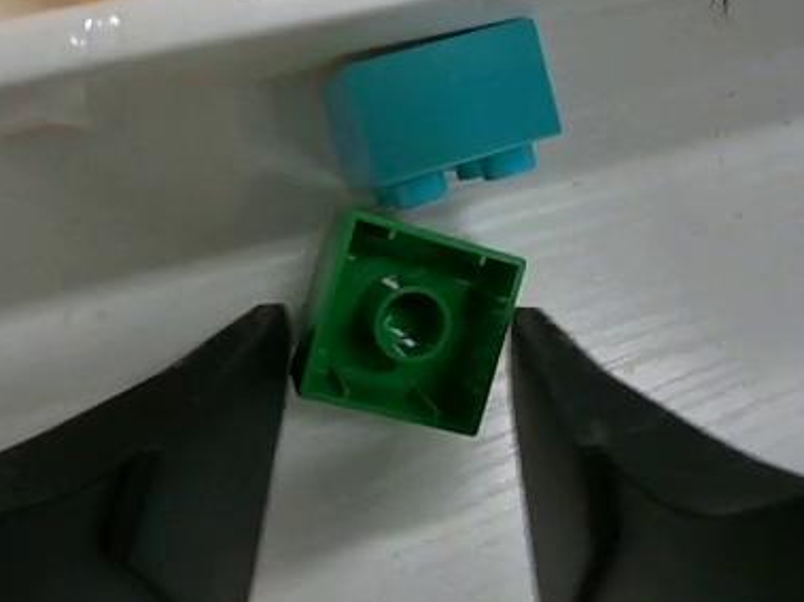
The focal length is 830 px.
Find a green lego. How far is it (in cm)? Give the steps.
Position in the image: (410, 306)
Edge pixels: (381, 413), (430, 231)
Size in pixels = sqrt((430 - 381)**2 + (413 - 231)**2) = 188 px
Real size ~ 3.1 cm
Distance = focal length * real size / size in pixels = 830 * 3.1 / 188 = 13.7 cm
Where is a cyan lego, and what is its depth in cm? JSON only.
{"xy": [459, 104], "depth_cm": 12.8}
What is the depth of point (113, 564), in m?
0.07
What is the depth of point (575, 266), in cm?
16.7
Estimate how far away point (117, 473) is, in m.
0.08
